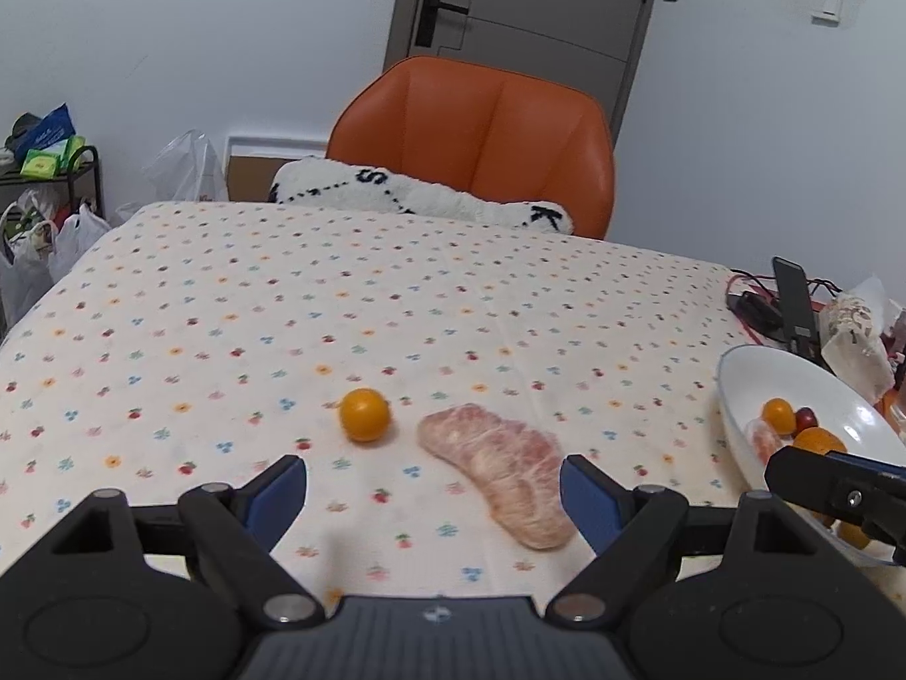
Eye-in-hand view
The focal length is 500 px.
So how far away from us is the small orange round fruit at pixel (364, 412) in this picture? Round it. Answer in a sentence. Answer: In this image, the depth of the small orange round fruit at pixel (364, 412) is roughly 9 inches.
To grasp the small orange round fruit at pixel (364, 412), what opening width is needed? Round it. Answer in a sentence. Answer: The real width of the small orange round fruit at pixel (364, 412) is roughly 1 inch.
